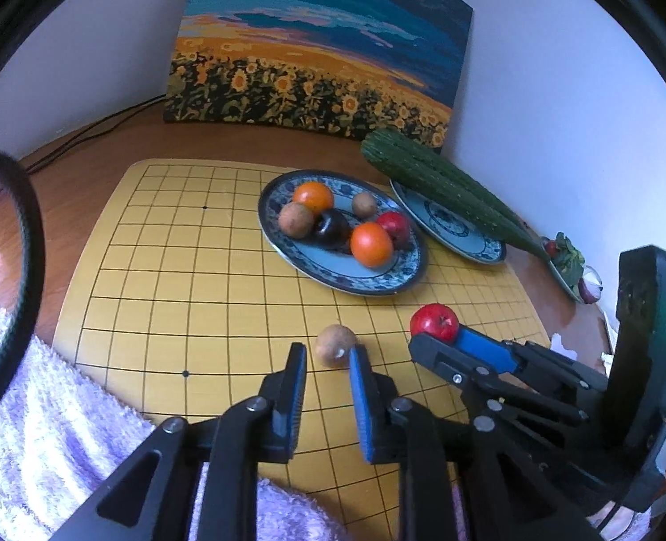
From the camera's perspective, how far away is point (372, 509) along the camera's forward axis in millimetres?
100

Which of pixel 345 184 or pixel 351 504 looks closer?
pixel 351 504

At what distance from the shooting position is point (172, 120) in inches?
11.12

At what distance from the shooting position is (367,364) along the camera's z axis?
0.101 meters

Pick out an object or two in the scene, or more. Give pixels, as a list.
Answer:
- wooden table [94,174]

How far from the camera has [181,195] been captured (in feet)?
0.650

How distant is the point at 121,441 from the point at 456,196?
1.144 ft

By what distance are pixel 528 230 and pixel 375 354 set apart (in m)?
0.542

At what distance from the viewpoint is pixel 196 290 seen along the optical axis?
151 millimetres

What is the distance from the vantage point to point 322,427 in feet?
0.411

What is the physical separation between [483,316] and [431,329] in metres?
0.117

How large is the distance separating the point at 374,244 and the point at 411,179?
5.13 inches

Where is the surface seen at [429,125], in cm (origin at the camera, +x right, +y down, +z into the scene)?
(18.2, -27.4, 43.7)

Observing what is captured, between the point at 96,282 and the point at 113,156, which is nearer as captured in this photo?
the point at 96,282

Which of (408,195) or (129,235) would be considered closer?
(129,235)

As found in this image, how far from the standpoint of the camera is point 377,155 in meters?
0.268

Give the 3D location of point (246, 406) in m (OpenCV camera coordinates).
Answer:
(-0.025, 0.040, 0.070)

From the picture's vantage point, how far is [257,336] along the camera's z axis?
147 mm
